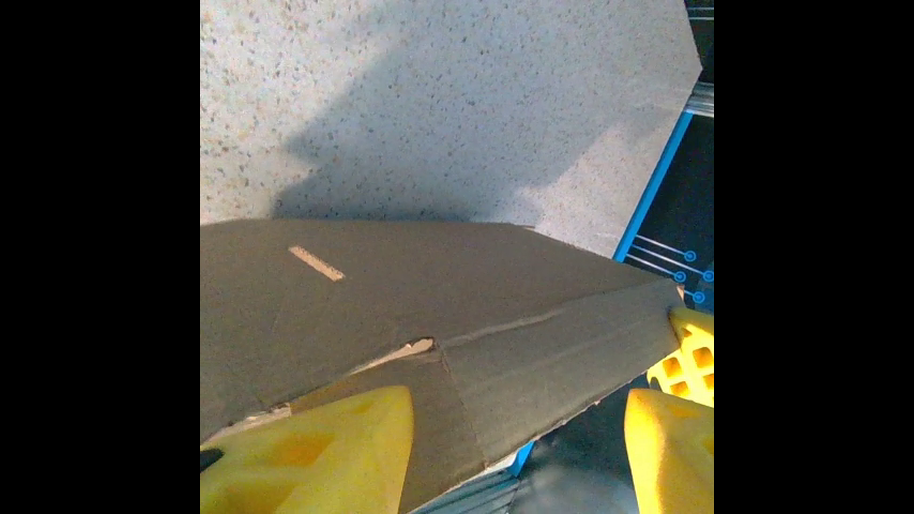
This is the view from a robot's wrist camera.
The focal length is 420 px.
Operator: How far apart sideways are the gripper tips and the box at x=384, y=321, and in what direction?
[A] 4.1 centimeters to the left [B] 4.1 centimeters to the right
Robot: A
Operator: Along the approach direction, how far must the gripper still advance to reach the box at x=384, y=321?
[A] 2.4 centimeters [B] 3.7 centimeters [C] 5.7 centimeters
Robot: B
